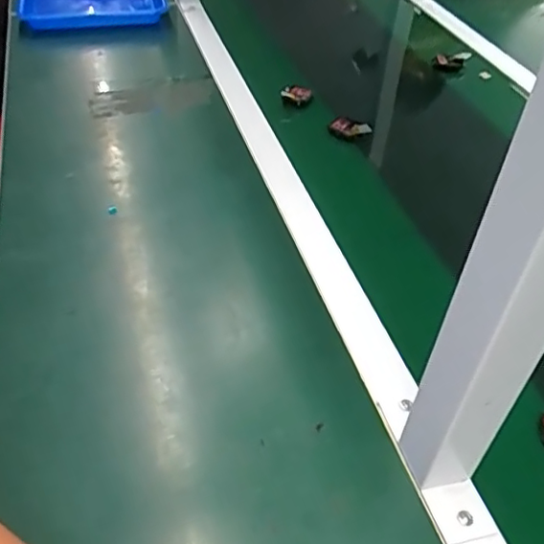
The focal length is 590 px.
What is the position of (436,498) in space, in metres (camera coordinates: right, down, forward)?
(0.114, 0.157, 0.410)

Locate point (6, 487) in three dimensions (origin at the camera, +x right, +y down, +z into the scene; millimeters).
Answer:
(-185, 150, 398)

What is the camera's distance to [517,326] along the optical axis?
30.6 cm

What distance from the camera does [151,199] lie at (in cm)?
66.3

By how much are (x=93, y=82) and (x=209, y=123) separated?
0.191 metres

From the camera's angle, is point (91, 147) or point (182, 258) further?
point (91, 147)

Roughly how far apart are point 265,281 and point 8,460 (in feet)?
0.913

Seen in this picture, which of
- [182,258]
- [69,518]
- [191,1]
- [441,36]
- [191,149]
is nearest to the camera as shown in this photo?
[69,518]

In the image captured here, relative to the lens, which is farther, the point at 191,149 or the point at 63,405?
the point at 191,149

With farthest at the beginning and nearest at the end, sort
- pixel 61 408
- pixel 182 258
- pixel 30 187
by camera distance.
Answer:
pixel 30 187 > pixel 182 258 > pixel 61 408

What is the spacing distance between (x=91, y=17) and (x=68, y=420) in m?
0.762

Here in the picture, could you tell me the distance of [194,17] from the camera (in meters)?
1.068

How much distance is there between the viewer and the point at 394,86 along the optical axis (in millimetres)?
1318

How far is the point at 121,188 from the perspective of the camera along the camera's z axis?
669 mm

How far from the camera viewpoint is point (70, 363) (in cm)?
48.1

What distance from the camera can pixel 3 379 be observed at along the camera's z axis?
464 millimetres

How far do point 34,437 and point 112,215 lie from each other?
27.1cm

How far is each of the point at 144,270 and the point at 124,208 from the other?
0.109m

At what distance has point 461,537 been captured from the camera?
0.392 m

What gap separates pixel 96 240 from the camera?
0.604m

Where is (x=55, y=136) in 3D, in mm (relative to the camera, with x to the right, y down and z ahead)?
(-270, -168, 738)

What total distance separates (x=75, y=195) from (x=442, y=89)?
4.219ft

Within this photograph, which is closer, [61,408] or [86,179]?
[61,408]
